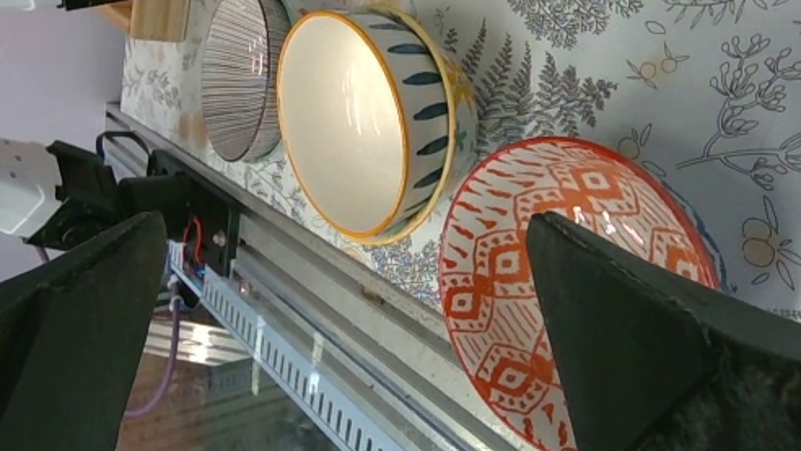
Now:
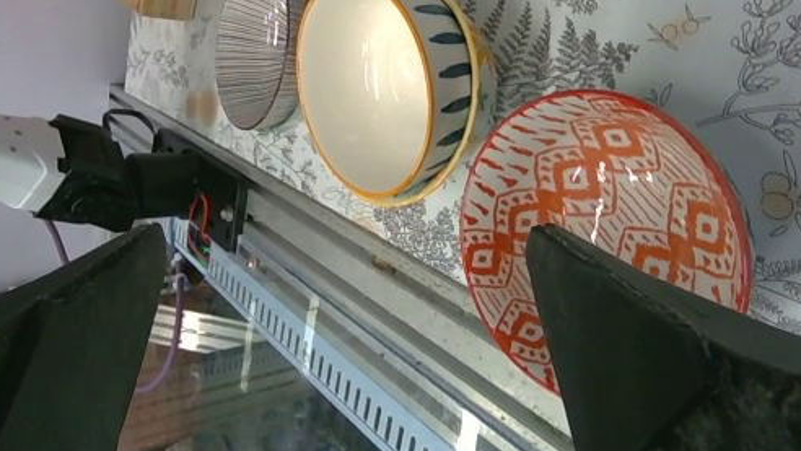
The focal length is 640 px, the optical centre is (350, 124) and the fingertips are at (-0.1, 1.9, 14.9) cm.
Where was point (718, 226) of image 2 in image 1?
[697, 274]
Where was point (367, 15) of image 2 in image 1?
[343, 52]
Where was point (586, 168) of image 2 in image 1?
[566, 209]
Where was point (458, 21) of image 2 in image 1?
[434, 60]
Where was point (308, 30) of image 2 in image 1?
[287, 65]
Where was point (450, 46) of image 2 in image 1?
[425, 87]
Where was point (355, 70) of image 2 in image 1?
[337, 105]
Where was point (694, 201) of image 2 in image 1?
[674, 246]
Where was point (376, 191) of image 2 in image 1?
[357, 230]
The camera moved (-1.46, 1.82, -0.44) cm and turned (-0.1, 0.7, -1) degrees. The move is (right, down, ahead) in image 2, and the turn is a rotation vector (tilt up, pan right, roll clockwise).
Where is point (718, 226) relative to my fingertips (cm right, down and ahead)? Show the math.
Match in image 1: (697, 274)
Lens distortion: small
Corrected for the turn = (697, 274) rotated by (0.1, -0.7, 1) degrees = (684, 278)
Disparity in y = 278 − 226 = 52 px
Pixels from centre = 278 − 124 = 154 px
Depth = (focal length × move down − pixels from centre × move ahead) / disparity = (640 × 1.82 − 154 × (-0.44)) / 52 = (1164.8 − (-67.76)) / 52 = 1232.56 / 52 = 23.7 cm
Right of the camera ≈ 13.8 cm
Down from the camera ≈ 3.8 cm
From the fingertips = (right, down, depth) − fingertips = (13.8, 3.8, 23.7) − (-0.1, 1.9, 14.9) = (13.9, 1.9, 8.8) cm
Between the fingers? no
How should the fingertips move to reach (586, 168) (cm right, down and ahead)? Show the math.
Match in image 1: (566, 209)
Lens distortion: small
Corrected for the turn = (566, 209) rotated by (0.1, -0.7, 1) degrees = (556, 211)
Disparity in y = 211 − 168 = 43 px
Pixels from centre = 211 − 124 = 87 px
Depth = (focal length × move down − pixels from centre × move ahead) / disparity = (640 × 1.82 − 87 × (-0.44)) / 43 = (1164.8 − (-38.28)) / 43 = 1203.08 / 43 = 28.0 cm
Right of the camera = (x − centre x) × depth / focal length = (586 − 350) × 28.0 / 640 = 10.3 cm
Down from the camera = (y − centre y) × depth / focal length = (168 − 124) × 28.0 / 640 = 1.9 cm
From the fingertips = (right, down, depth) − fingertips = (10.3, 1.9, 28.0) − (-0.1, 1.9, 14.9) = (10.4, 0.0, 13.1) cm
Between the fingers? no
